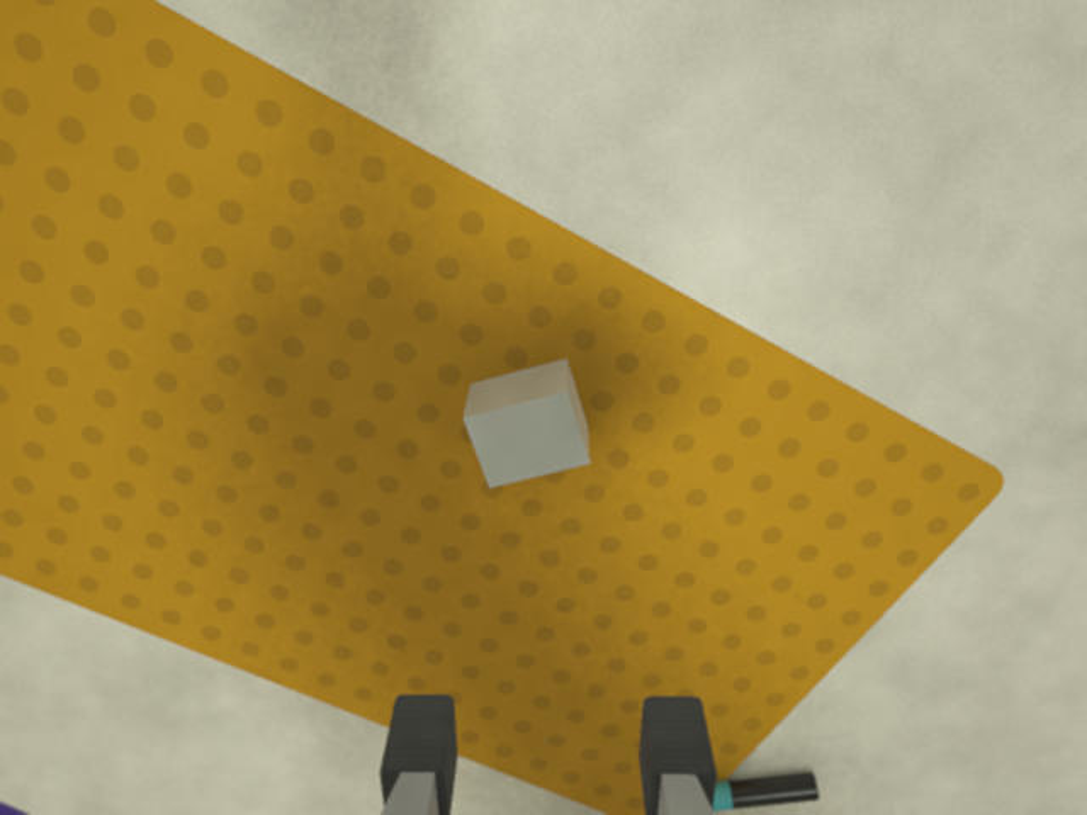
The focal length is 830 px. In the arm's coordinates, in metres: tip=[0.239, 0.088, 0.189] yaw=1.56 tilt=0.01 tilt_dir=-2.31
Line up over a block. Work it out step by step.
Block: pixel (527, 423)
Spot straight below the gripper: (553, 410)
Offset right in the picture ~ -0.008 m
Offset up in the picture ~ -0.005 m
Picture right, in the arm's axes = (cos(yaw), sin(yaw)) = (cos(1.56), sin(1.56)) = (0.011, 1.000)
Picture up, in the arm's axes = (-sin(yaw), cos(yaw)) = (-1.000, 0.011)
Move = offset right * picture right + offset up * picture up = -0.008 * (0.011, 1.000) + (-0.005) * (-1.000, 0.011) = (0.005, -0.008) m
Target = tip + move = (0.239, 0.088) + (0.005, -0.008) = (0.244, 0.080) m
Length of the move = sqrt(0.005**2 + (-0.008)**2) = 0.009 m
Lined up to begin with (within 0.02 m)? 0.009 < 0.02, so yes
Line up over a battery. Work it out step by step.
Battery: pixel (765, 792)
Spot straight below the gripper: (553, 410)
Offset right in the picture ~ 0.084 m
Offset up in the picture ~ -0.175 m
Picture right, in the arm's axes = (cos(yaw), sin(yaw)) = (cos(1.56), sin(1.56)) = (0.011, 1.000)
Picture up, in the arm's axes = (-sin(yaw), cos(yaw)) = (-1.000, 0.011)
Move = offset right * picture right + offset up * picture up = 0.084 * (0.011, 1.000) + (-0.175) * (-1.000, 0.011) = (0.176, 0.082) m
Target = tip + move = (0.239, 0.088) + (0.176, 0.082) = (0.415, 0.170) m
Length of the move = sqrt(0.176**2 + 0.082**2) = 0.194 m
Lined up to begin with (within 0.02 m)? 0.194 >= 0.02, so no
